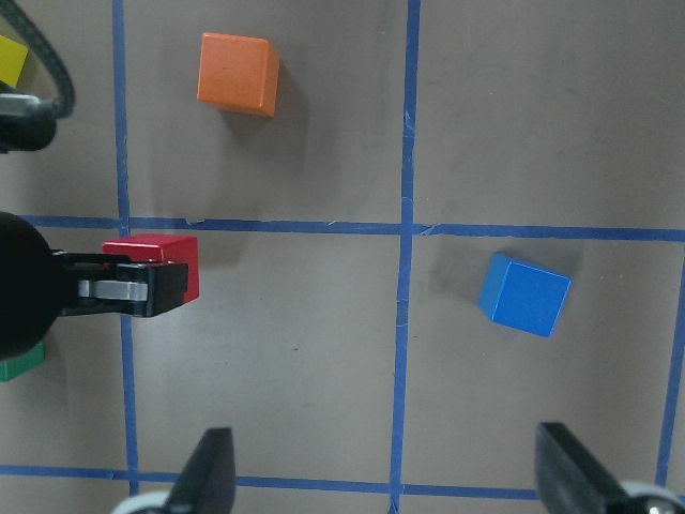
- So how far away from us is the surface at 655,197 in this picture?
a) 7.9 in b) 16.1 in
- b
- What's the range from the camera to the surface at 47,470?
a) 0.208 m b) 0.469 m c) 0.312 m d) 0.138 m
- b
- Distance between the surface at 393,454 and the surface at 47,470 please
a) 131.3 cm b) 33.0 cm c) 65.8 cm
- b
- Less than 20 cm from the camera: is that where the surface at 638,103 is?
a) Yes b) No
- b
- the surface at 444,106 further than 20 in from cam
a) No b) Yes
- a
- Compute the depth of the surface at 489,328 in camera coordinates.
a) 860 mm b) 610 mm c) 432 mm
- c
